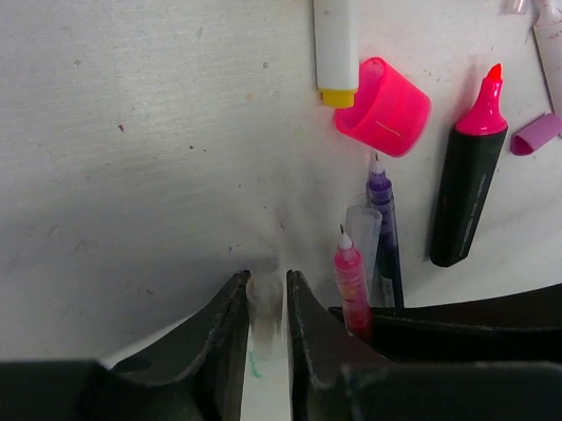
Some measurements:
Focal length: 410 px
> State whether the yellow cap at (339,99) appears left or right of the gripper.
Right, that's it.
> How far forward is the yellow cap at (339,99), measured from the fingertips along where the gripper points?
Close to 0.03 meters.
